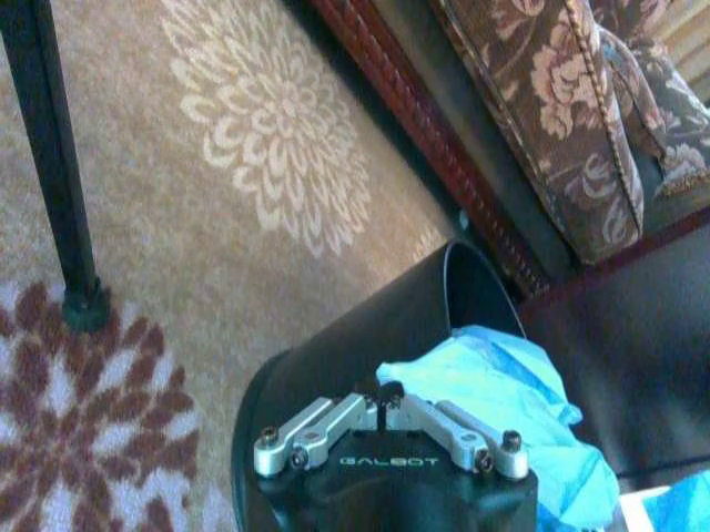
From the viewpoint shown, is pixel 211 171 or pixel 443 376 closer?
pixel 443 376

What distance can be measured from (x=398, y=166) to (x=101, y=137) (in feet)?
2.204

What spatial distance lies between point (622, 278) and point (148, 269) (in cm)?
69.6

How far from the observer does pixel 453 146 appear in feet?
2.922

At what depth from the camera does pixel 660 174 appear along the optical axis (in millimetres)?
1057

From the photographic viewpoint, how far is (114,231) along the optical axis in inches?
14.14

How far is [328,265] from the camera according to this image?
1.965ft

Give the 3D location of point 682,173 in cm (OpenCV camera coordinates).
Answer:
(92.6, -20.8, 103.1)

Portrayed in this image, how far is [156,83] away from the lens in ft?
1.475

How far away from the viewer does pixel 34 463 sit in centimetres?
26.3

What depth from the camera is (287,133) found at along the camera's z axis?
619 mm

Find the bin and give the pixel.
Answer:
(366,333)

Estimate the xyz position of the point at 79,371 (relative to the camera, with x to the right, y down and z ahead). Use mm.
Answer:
(-236, 64, 300)

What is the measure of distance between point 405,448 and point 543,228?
1074 mm

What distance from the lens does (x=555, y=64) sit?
697 millimetres

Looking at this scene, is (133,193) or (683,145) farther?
(683,145)

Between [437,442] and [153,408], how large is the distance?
298 mm
